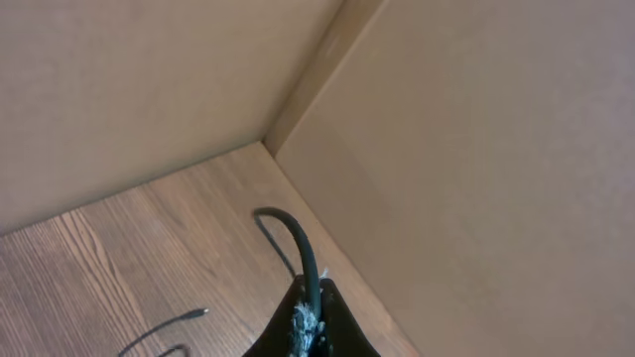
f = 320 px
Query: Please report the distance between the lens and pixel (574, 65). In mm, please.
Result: Looks like 352 millimetres.
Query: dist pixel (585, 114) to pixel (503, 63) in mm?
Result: Roughly 107 millimetres in a straight line.
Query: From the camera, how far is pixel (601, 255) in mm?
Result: Approximately 391 millimetres.
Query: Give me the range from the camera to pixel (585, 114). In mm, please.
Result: Around 359 millimetres.
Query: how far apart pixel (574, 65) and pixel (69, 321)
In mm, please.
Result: Roughly 712 millimetres.
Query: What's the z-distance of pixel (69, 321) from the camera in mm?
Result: The depth is 442 millimetres.
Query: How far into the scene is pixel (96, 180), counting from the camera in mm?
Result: 508 millimetres from the camera.
